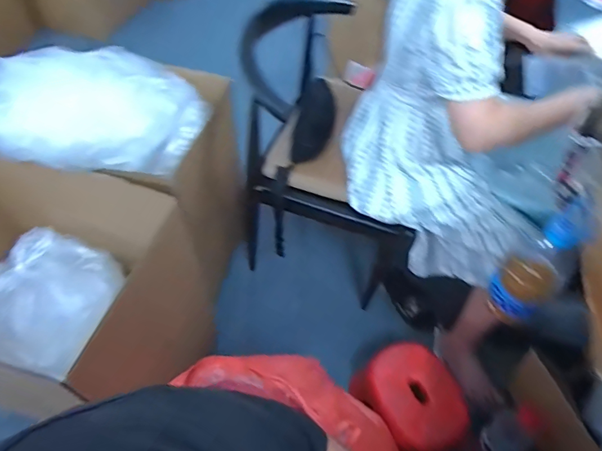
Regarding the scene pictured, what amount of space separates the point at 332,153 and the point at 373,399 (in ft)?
2.014

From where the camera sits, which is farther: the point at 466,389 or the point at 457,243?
the point at 466,389

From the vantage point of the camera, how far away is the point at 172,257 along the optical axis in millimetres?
988

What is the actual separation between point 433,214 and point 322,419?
50.0 centimetres

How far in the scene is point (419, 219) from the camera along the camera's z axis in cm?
96.7

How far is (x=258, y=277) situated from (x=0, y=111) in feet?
2.468

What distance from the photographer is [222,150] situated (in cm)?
106.6

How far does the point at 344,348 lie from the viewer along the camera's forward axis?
1.284 metres

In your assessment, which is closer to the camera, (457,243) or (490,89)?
(490,89)

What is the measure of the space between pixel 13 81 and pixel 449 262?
101.3cm

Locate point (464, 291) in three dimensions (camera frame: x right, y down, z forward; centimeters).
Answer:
(45.7, 18.4, 121.5)

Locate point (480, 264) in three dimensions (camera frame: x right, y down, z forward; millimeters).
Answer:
(403, 87, 975)

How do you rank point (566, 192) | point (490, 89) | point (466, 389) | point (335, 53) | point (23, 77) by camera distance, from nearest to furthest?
point (566, 192) < point (490, 89) < point (23, 77) < point (466, 389) < point (335, 53)

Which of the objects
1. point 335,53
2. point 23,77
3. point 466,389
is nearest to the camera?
point 23,77

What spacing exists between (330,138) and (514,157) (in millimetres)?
502

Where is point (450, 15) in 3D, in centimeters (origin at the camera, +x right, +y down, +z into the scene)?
(22.6, -31.8, 65.6)

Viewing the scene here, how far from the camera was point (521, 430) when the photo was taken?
938mm

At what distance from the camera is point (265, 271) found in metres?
1.335

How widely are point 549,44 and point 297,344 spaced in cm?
100.4

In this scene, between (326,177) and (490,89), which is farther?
(326,177)

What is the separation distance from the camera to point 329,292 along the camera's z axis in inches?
51.46

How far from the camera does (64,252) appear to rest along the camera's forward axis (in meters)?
0.954

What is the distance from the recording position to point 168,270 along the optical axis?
99.3cm
